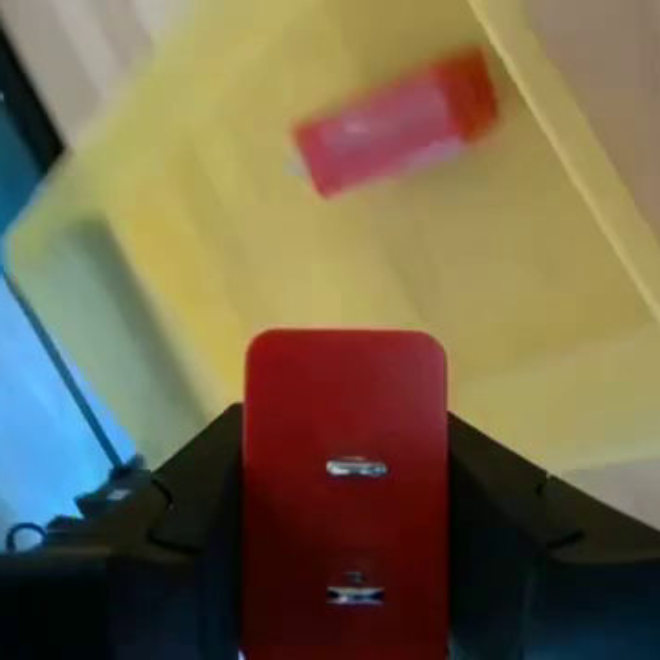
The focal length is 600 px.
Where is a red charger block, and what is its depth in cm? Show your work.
Position in the image: (398, 131)
Endpoints: (308, 170), (492, 88)
Span in pixels = √((492 − 308)² + (170 − 88)²) = 201 px
Real span ≈ 6.7 cm
Distance = focal length × real span ÷ span in pixels = 600 × 6.7 ÷ 201 = 20.0 cm
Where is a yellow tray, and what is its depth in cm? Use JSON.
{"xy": [182, 250], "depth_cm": 32.8}
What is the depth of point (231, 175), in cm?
28.7
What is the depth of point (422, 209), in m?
0.243
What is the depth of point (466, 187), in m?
0.230
